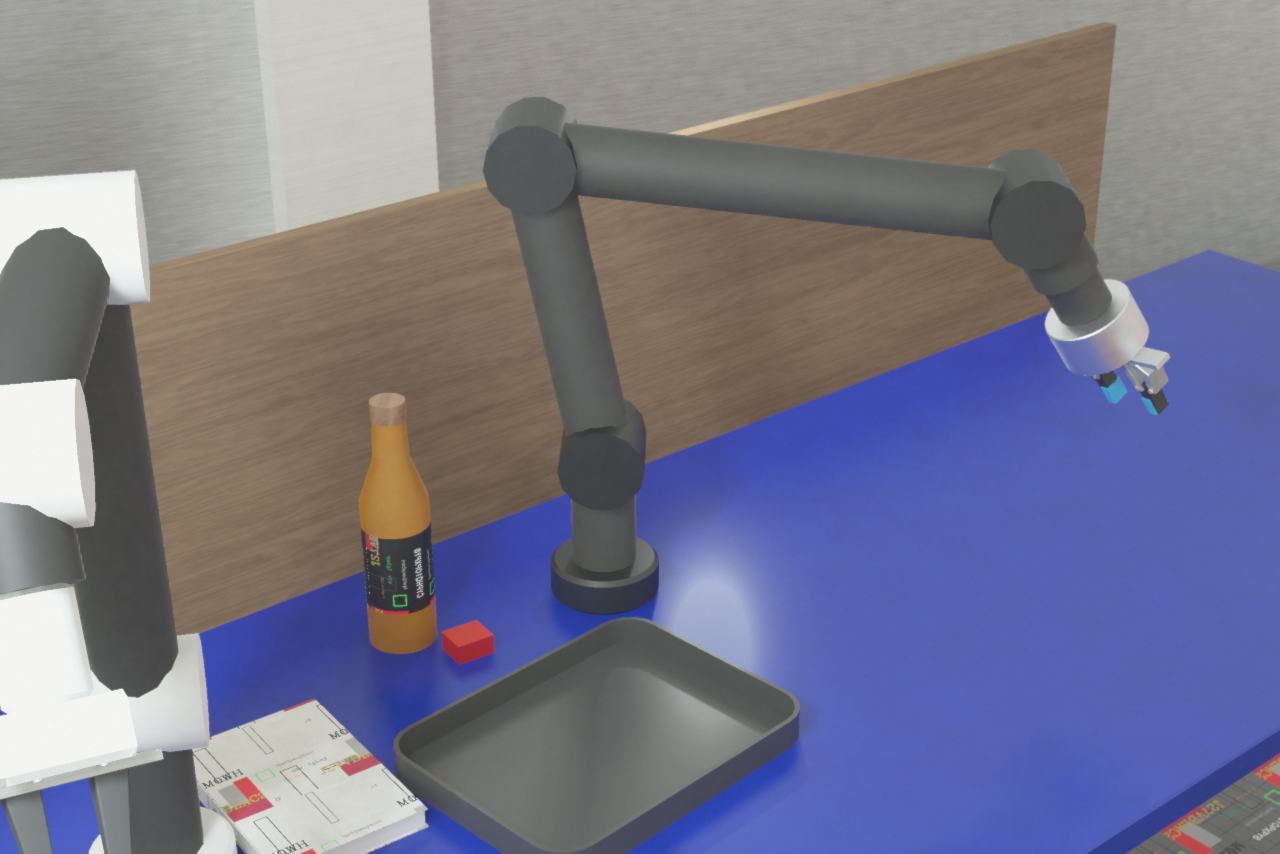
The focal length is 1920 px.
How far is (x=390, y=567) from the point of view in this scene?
164.1 cm

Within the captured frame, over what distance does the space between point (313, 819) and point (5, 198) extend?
1.818 feet

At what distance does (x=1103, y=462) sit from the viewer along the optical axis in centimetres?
200.2

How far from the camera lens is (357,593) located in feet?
5.815

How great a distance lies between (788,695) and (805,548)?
0.964ft

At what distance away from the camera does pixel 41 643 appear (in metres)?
0.979

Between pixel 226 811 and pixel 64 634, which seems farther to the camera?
pixel 226 811

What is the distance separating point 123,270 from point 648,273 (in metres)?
1.115

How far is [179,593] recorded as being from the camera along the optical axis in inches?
75.66

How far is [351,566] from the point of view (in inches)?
80.81

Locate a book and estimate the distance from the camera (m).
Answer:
(303,787), 1.478 m

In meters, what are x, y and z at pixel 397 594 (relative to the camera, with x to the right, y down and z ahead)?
(-0.209, 0.144, 1.653)

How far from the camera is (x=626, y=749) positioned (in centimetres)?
154.4

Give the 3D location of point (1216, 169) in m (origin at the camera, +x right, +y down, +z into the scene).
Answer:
(1.426, -0.637, 4.747)

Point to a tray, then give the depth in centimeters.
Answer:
(596,742), 155.3 centimeters

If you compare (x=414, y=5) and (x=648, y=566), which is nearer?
(x=648, y=566)

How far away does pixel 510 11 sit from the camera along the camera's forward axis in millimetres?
3793

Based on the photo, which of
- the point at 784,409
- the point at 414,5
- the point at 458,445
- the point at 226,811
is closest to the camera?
the point at 226,811

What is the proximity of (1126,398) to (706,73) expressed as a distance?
206.0 cm
